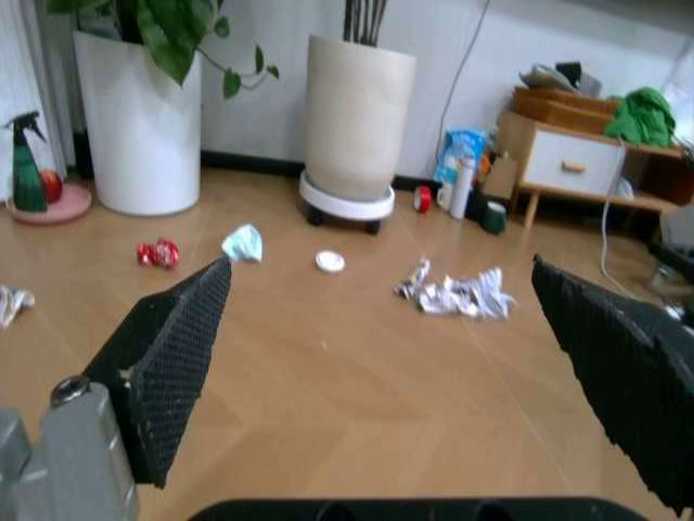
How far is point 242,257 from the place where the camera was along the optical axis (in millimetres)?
1072

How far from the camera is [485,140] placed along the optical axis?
1723mm

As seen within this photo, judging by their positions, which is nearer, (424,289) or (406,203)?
(424,289)

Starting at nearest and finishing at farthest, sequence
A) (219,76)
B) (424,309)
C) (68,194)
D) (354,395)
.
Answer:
(354,395)
(424,309)
(68,194)
(219,76)

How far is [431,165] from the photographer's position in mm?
1843

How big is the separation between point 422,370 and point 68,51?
1527 mm

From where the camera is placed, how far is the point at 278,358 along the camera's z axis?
2.576ft

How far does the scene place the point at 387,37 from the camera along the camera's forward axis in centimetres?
160.6

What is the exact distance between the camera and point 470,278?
1.227m

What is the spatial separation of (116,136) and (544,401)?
4.381 feet

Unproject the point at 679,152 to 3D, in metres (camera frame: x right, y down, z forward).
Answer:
(1.573, -0.388, 1.620)

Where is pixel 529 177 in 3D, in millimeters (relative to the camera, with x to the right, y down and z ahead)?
(860, -297, 1610)

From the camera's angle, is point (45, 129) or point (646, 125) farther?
point (646, 125)

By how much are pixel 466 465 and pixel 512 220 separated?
1.364 meters

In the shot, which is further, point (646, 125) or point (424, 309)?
point (646, 125)

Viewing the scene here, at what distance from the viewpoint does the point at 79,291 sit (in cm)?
84.0

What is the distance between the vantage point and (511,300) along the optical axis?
1099 mm

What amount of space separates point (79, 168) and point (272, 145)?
2.577ft

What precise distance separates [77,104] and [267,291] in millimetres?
1082

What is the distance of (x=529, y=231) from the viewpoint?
1.693m

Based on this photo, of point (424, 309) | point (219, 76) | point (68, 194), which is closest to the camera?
point (424, 309)

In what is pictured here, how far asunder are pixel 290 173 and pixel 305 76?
0.346 meters

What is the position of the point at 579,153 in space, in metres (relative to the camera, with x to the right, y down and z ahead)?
(1.086, -0.378, 1.596)
